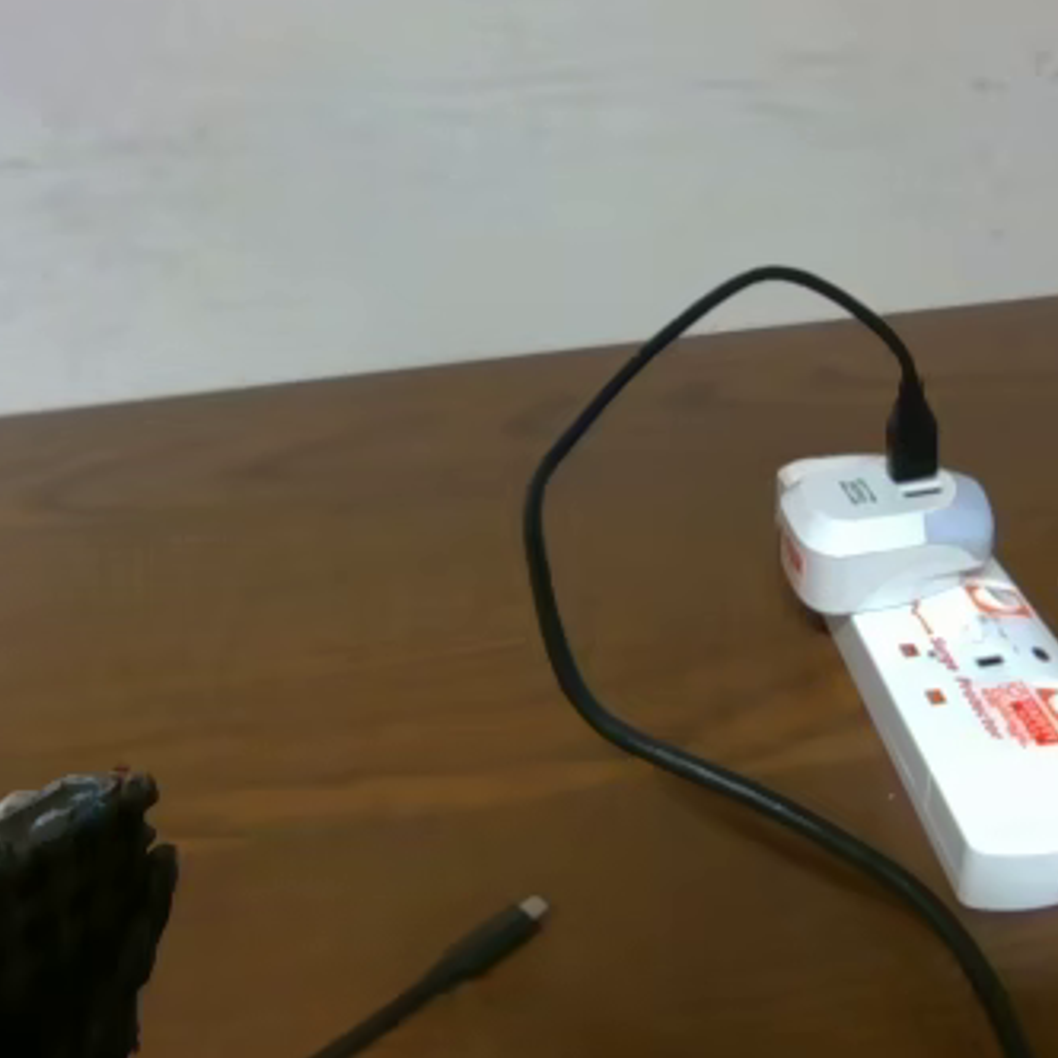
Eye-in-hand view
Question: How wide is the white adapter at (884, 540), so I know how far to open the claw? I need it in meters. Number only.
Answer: 0.07

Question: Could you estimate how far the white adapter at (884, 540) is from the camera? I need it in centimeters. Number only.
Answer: 34

